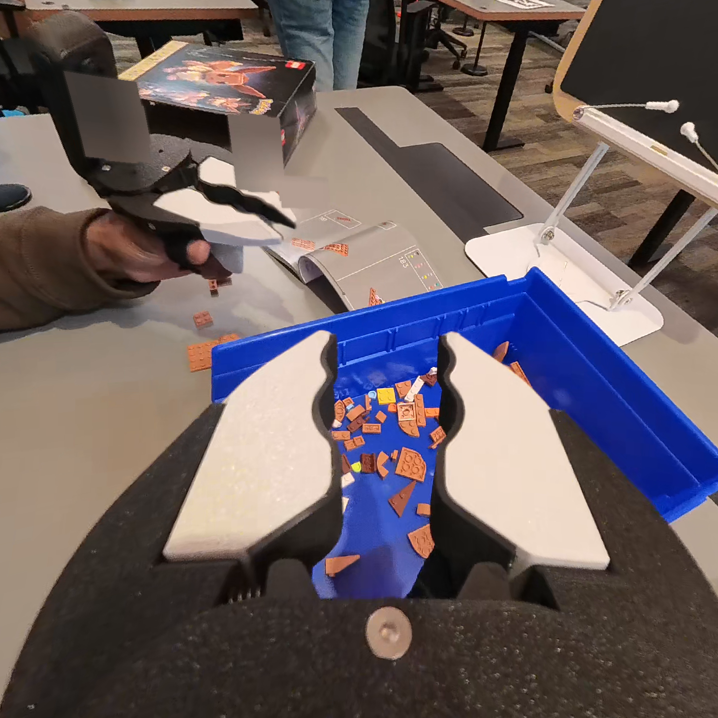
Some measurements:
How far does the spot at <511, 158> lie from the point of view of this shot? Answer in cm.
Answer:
247.2cm
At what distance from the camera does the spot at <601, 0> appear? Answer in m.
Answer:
0.392m
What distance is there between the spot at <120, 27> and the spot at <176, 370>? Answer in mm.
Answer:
1784mm
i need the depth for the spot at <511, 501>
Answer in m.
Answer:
0.069m
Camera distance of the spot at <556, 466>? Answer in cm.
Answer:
7.6cm
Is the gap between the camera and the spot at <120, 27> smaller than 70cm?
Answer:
No
